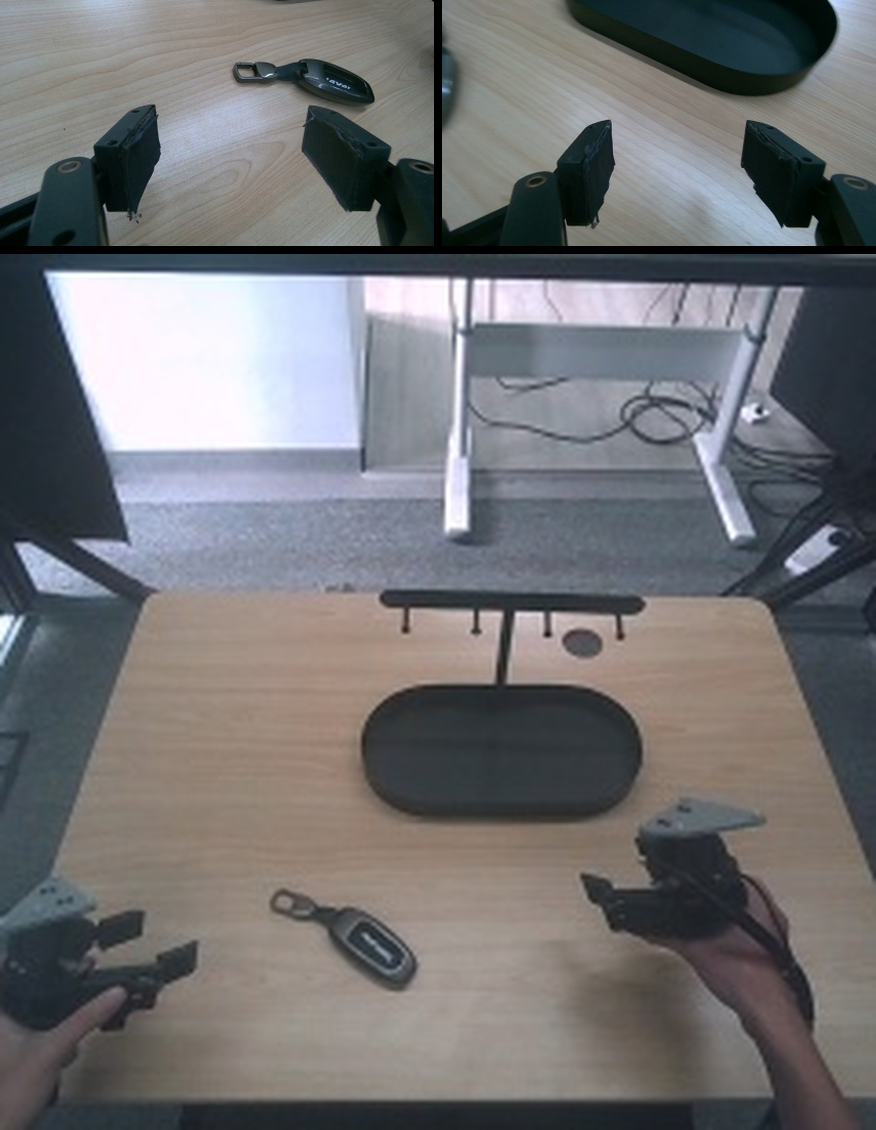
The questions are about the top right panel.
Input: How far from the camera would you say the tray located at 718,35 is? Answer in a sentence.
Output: The camera is separated from the tray located at 718,35 by 23.1 cm.
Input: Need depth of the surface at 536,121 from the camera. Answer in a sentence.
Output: The range from the camera to the surface at 536,121 is 18.6 cm.
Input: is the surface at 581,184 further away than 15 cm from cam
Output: no
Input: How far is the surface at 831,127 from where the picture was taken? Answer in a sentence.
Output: The depth of the surface at 831,127 is 18.2 cm.
